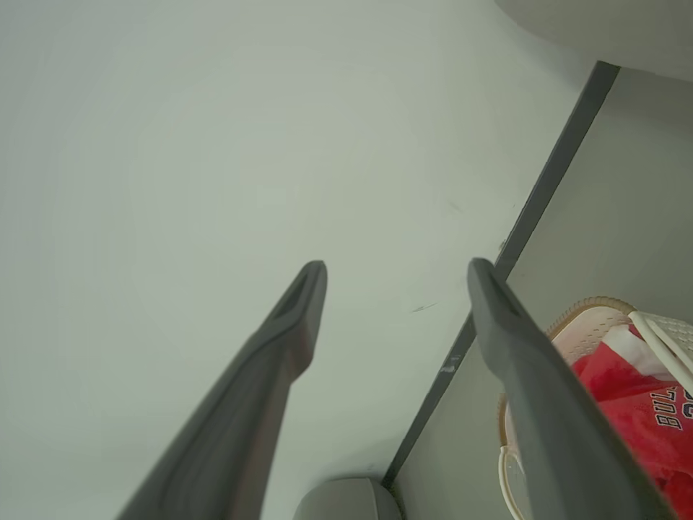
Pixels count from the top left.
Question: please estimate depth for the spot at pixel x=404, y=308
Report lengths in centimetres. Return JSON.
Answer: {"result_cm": 77.1}

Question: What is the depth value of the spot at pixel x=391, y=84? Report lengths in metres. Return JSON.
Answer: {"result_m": 0.485}

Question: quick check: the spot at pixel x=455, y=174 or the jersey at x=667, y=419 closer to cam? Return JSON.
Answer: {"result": "jersey at x=667, y=419"}

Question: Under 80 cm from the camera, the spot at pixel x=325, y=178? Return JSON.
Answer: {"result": true}

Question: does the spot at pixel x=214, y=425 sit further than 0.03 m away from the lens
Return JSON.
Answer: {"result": true}

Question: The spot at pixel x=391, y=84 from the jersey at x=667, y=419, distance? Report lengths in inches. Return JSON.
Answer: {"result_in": 19.2}

